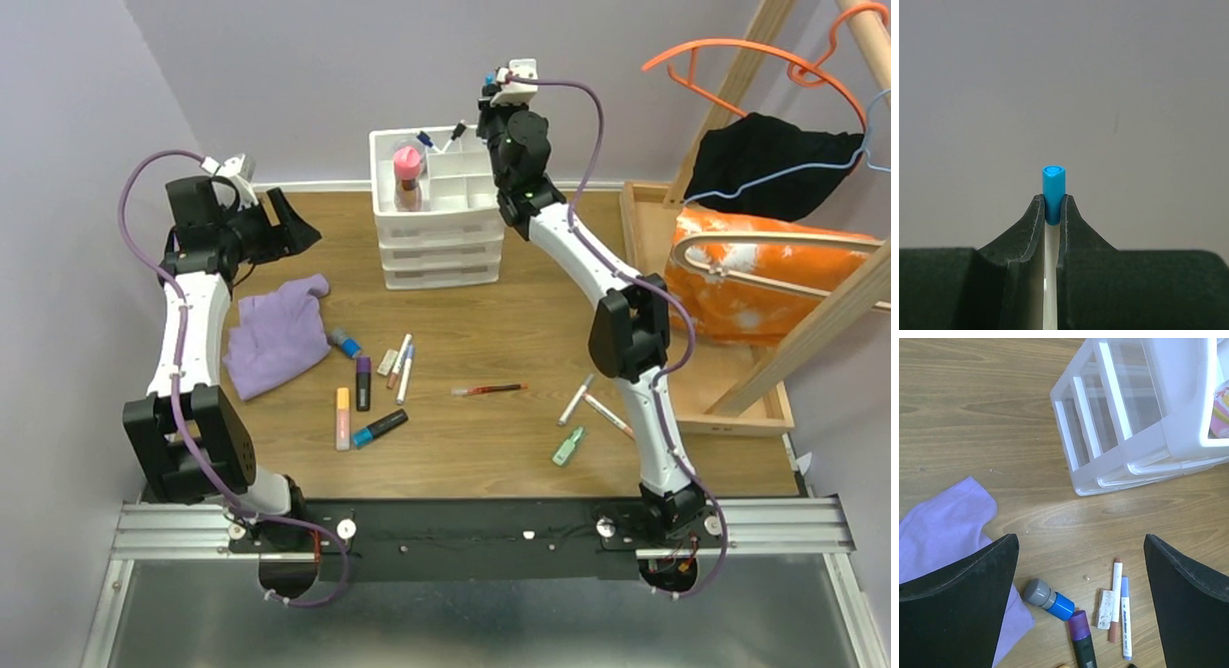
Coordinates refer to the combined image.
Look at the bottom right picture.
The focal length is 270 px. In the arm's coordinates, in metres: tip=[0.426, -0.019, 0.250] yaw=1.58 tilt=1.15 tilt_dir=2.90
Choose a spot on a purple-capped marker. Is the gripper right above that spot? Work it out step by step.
Purple-capped marker: at (1084, 640)
Spot straight below the gripper: (1003, 554)
Error right in the image ≈ 0.111 m
Error up in the image ≈ -0.115 m
Image right, in the arm's axes = (cos(yaw), sin(yaw)) = (cos(1.58), sin(1.58)) = (-0.009, 1.000)
Image up, in the arm's axes = (-sin(yaw), cos(yaw)) = (-1.000, -0.009)
Move = error right × image right + error up × image up = 0.111 × (-0.009, 1.000) + (-0.115) × (-1.000, -0.009) = (0.114, 0.112) m
New position = tip + move = (0.426, -0.019) + (0.114, 0.112) = (0.540, 0.093) m
Length of the move = √(0.114² + 0.112²) = 0.160 m
Lined up (within 0.02 m)? 0.160 ≥ 0.02, so no
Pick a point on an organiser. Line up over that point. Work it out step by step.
Organiser: at (1145, 414)
Spot straight below the gripper: (1003, 554)
Error right in the image ≈ 0.102 m
Error up in the image ≈ 0.137 m
Image right, in the arm's axes = (cos(yaw), sin(yaw)) = (cos(1.58), sin(1.58)) = (-0.009, 1.000)
Image up, in the arm's axes = (-sin(yaw), cos(yaw)) = (-1.000, -0.009)
Move = error right × image right + error up × image up = 0.102 × (-0.009, 1.000) + 0.137 × (-1.000, -0.009) = (-0.138, 0.101) m
New position = tip + move = (0.426, -0.019) + (-0.138, 0.101) = (0.288, 0.082) m
Length of the move = √((-0.138)² + 0.101²) = 0.171 m
Lined up before the move (within 0.02 m)? 0.171 ≥ 0.02, so no
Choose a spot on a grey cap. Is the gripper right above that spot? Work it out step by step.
Grey cap: at (1047, 599)
Spot straight below the gripper: (1003, 554)
Error right in the image ≈ 0.052 m
Error up in the image ≈ -0.056 m
Image right, in the arm's axes = (cos(yaw), sin(yaw)) = (cos(1.58), sin(1.58)) = (-0.009, 1.000)
Image up, in the arm's axes = (-sin(yaw), cos(yaw)) = (-1.000, -0.009)
Move = error right × image right + error up × image up = 0.052 × (-0.009, 1.000) + (-0.056) × (-1.000, -0.009) = (0.056, 0.053) m
New position = tip + move = (0.426, -0.019) + (0.056, 0.053) = (0.482, 0.034) m
Length of the move = √(0.056² + 0.053²) = 0.077 m
Lined up (within 0.02 m)? 0.077 ≥ 0.02, so no
